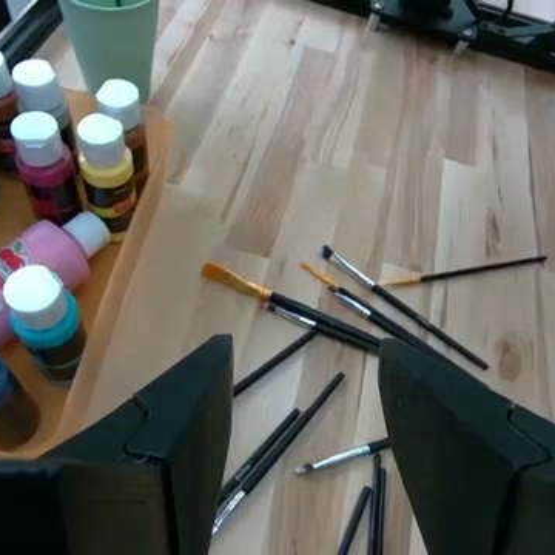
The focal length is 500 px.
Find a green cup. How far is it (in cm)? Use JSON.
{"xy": [111, 25], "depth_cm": 37.0}
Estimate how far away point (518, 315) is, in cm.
40.3
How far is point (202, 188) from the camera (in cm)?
42.1
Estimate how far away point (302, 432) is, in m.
0.327
